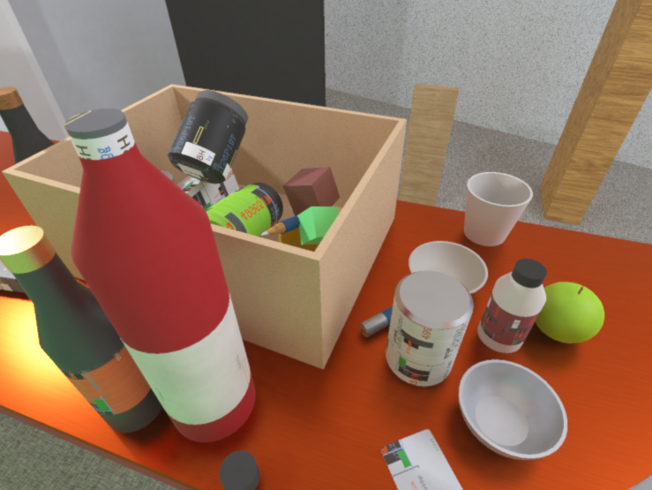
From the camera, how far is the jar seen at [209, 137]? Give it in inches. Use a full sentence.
The jar seen at [209, 137] appears at a camera distance of 20 inches.
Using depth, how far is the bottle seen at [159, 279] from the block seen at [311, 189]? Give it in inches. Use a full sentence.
The 3D distance between the bottle seen at [159, 279] and the block seen at [311, 189] comes to 11 inches.
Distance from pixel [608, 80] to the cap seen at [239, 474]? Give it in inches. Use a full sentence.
The cap seen at [239, 474] and pixel [608, 80] sit about 77 inches from each other.
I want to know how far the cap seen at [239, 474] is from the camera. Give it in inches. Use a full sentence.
The cap seen at [239, 474] appears at a camera distance of 13 inches.
